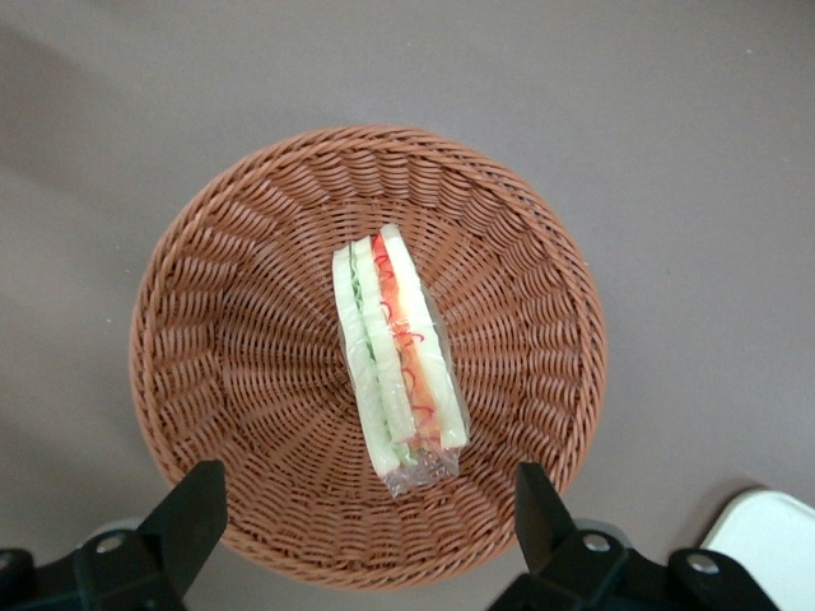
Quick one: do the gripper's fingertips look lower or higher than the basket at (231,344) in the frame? Lower.
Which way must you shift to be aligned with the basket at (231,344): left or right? Left.
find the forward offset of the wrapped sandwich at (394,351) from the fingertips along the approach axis Approximately 9.4 centimetres.
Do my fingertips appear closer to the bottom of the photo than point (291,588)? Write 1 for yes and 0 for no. 0.
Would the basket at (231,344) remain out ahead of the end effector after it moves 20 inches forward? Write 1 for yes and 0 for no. 0
